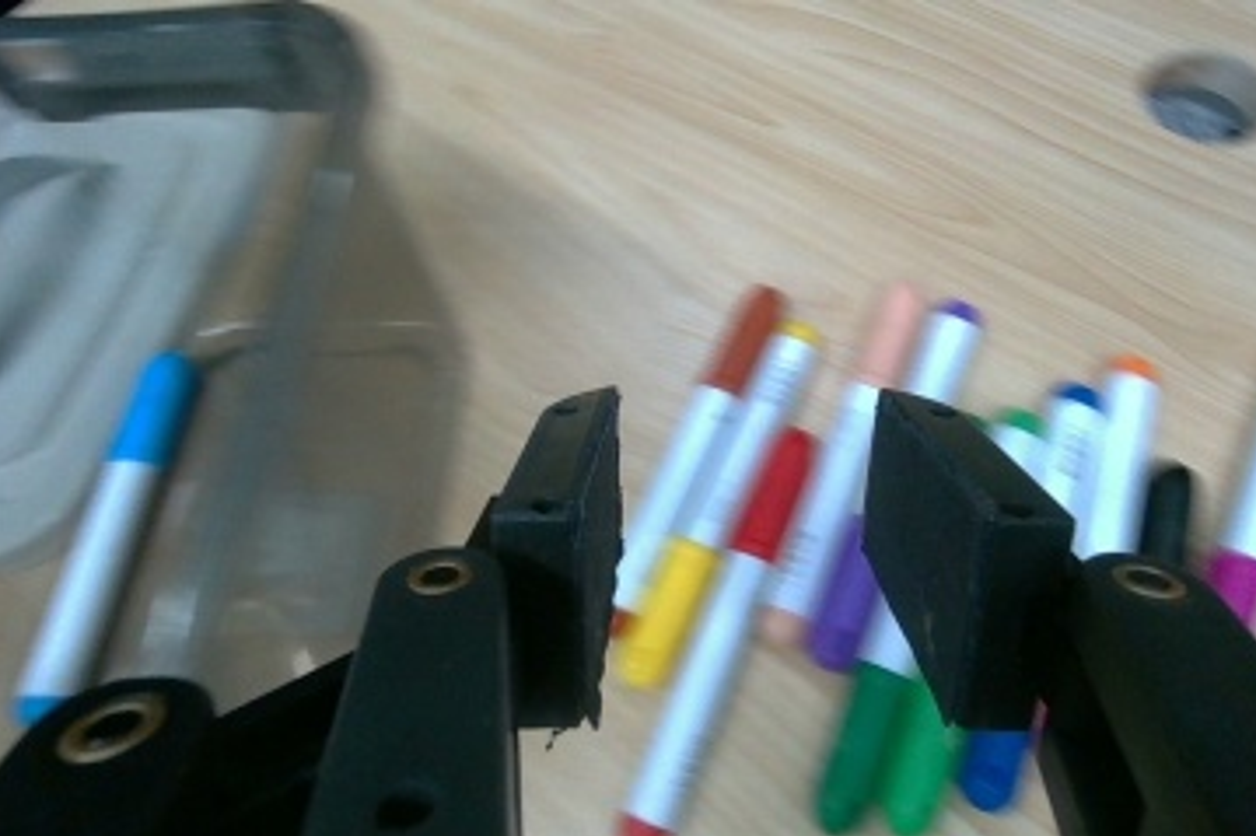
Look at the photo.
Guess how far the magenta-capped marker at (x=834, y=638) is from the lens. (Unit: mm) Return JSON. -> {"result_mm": 226}
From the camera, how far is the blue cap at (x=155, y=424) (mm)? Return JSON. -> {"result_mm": 285}
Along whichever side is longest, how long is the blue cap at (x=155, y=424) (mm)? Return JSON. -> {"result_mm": 43}
